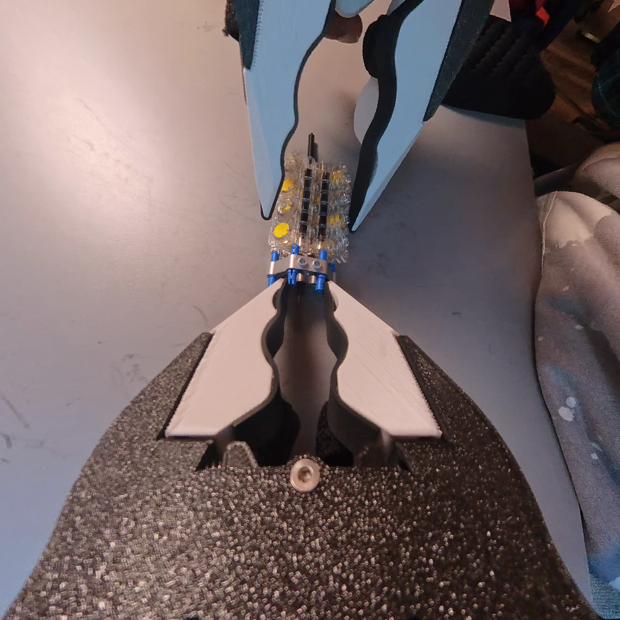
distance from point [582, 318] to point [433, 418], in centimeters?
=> about 17.8 centimeters
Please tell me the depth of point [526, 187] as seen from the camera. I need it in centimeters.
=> about 24.8 centimeters
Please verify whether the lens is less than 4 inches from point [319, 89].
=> no
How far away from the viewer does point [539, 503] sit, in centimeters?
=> about 16.2 centimeters
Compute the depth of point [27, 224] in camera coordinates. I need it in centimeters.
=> about 13.6 centimeters
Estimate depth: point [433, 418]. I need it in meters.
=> about 0.067 meters
